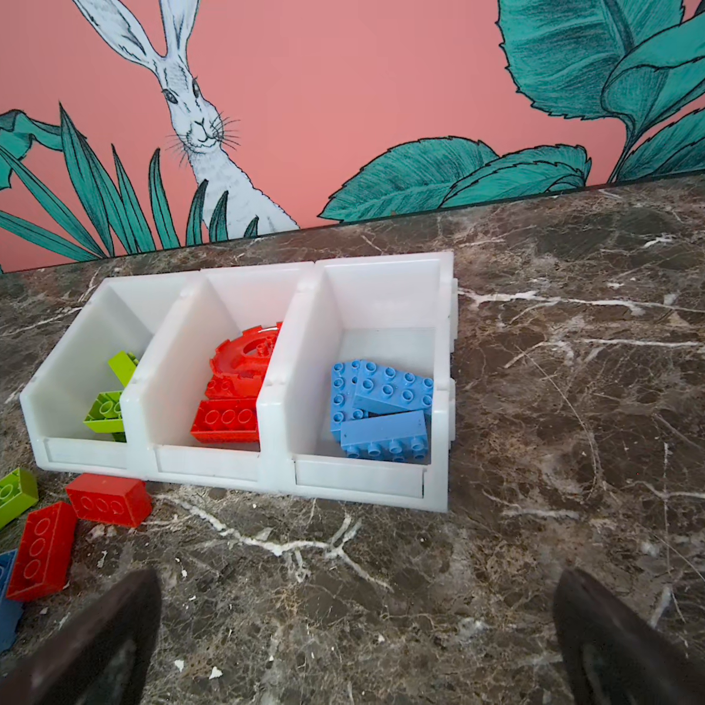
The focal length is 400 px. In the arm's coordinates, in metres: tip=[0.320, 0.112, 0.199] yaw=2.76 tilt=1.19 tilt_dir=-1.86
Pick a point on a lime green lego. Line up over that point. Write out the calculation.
Lime green lego: pixel (0, 505)
Going straight down, the gripper lands at: (424, 672)
Gap right in the picture ~ -0.367 m
Gap up in the picture ~ 0.124 m
Picture right, in the arm's axes = (cos(yaw), sin(yaw)) = (cos(2.76), sin(2.76)) = (-0.928, 0.372)
Picture up, in the arm's axes = (-sin(yaw), cos(yaw)) = (-0.372, -0.928)
Move = gap right * picture right + gap up * picture up = -0.367 * (-0.928, 0.372) + 0.124 * (-0.372, -0.928) = (0.294, -0.252) m
Goal = tip + move = (0.320, 0.112) + (0.294, -0.252) = (0.614, -0.140) m
Length of the move = sqrt(0.294**2 + (-0.252)**2) = 0.387 m
Already lined up (within 0.02 m)? 0.387 >= 0.02, so no
